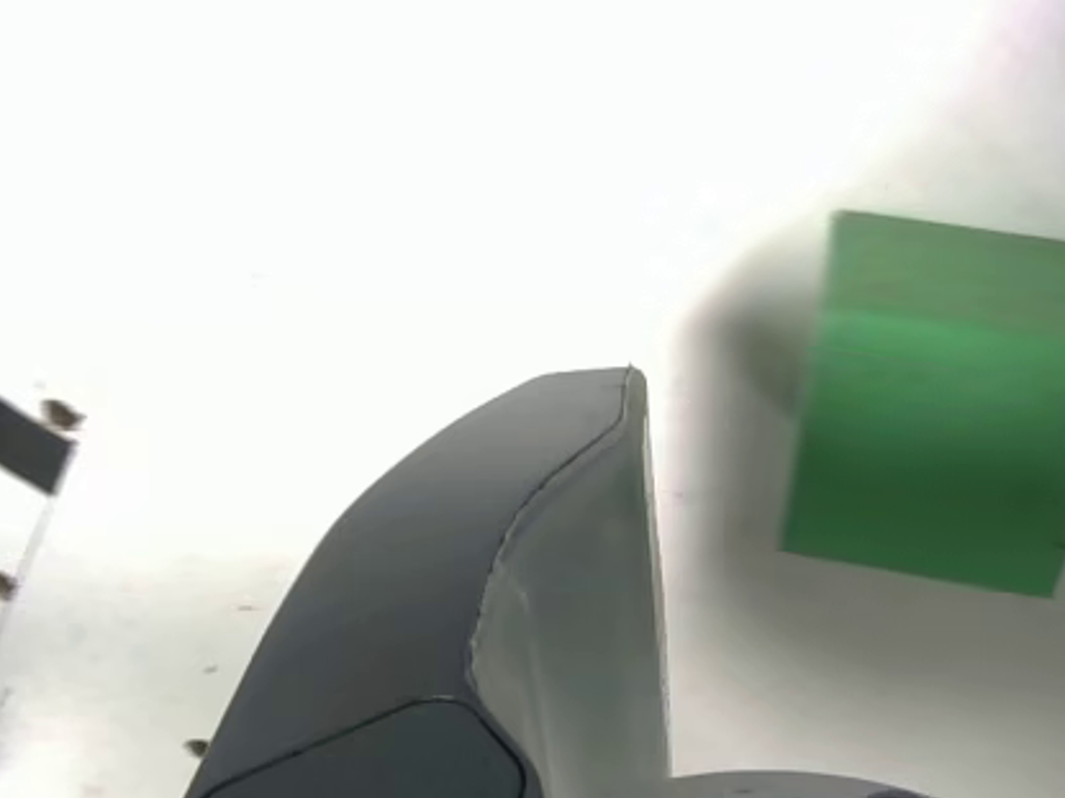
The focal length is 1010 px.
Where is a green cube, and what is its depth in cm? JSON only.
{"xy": [976, 352], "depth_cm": 12.8}
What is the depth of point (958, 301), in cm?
13.3
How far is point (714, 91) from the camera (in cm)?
15.3
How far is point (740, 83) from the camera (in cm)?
15.2
